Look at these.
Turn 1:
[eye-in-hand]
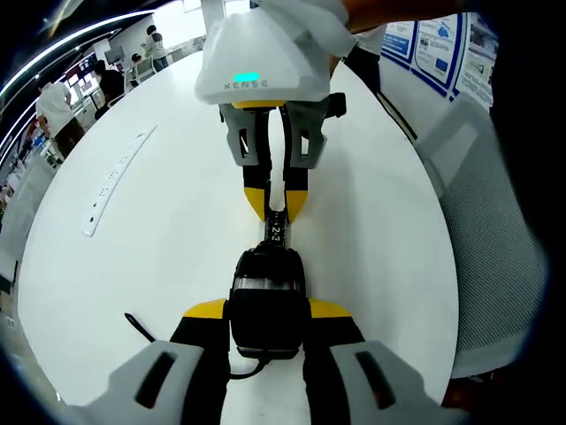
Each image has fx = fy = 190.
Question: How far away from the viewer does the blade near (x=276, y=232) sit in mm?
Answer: approximately 190 mm

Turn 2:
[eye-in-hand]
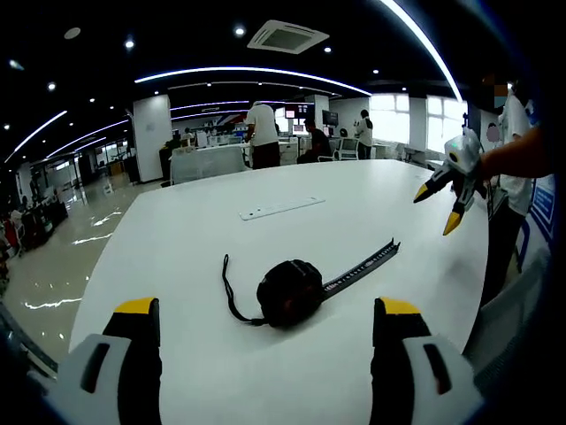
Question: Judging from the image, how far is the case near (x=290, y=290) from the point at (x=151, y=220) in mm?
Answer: approximately 562 mm

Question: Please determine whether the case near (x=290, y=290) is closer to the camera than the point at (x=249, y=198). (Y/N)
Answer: Y

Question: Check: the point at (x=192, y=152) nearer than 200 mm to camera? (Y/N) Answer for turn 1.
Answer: N

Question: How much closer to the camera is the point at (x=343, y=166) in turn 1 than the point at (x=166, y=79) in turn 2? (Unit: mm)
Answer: 3027 mm

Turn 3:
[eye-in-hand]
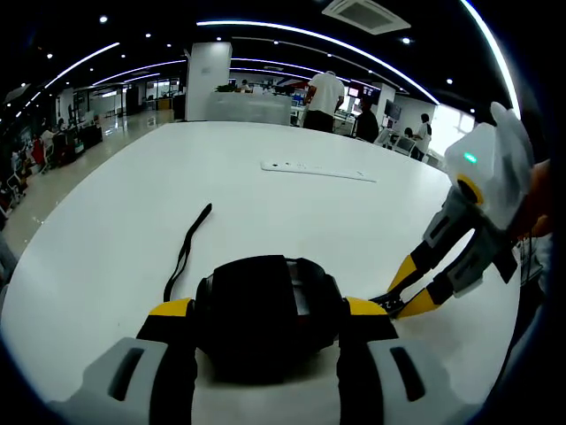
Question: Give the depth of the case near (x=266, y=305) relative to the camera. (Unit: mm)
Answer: approximately 68 mm

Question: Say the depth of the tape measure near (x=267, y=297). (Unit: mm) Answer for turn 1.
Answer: approximately 86 mm

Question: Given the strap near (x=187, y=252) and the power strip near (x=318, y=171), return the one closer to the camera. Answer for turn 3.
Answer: the strap

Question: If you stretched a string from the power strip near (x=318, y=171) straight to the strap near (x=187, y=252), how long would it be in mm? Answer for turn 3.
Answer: approximately 334 mm

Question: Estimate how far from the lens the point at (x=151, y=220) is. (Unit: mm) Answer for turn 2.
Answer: approximately 543 mm

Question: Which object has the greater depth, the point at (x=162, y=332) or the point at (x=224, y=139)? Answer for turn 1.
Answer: the point at (x=224, y=139)

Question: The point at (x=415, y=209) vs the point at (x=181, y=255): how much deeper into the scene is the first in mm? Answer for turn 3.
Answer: approximately 180 mm

